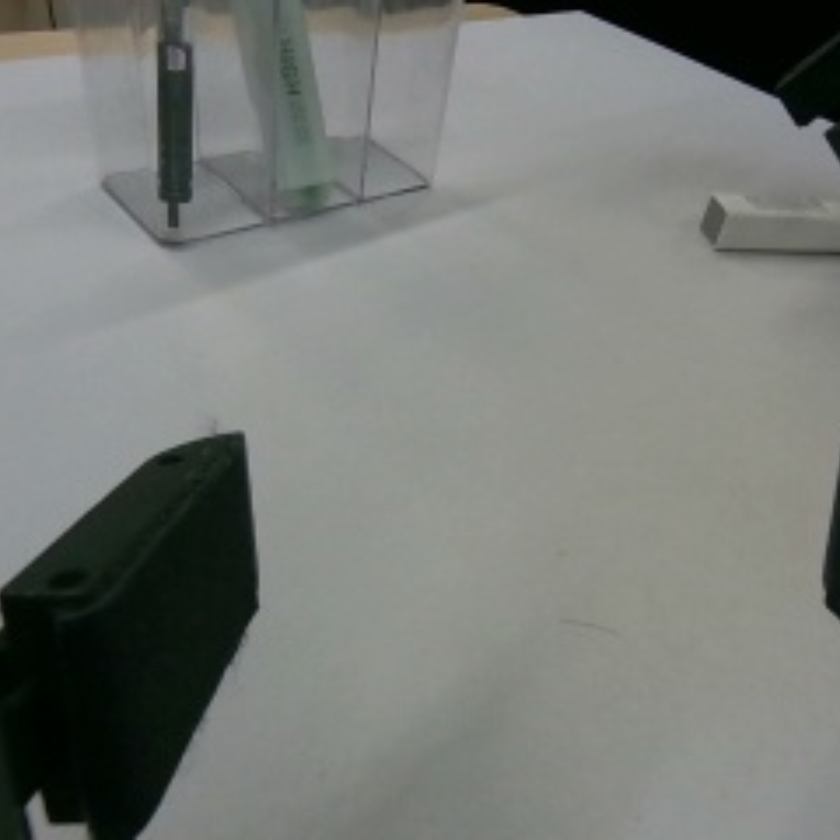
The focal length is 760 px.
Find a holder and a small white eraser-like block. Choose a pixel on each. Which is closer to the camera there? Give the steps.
Holder: pixel (267, 99), depth ≈ 25.6 cm
Small white eraser-like block: pixel (754, 222), depth ≈ 33.8 cm
Depths: 25.6 < 33.8
Closer: holder
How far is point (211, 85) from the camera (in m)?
0.241
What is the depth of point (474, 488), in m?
0.210
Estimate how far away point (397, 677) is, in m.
0.164
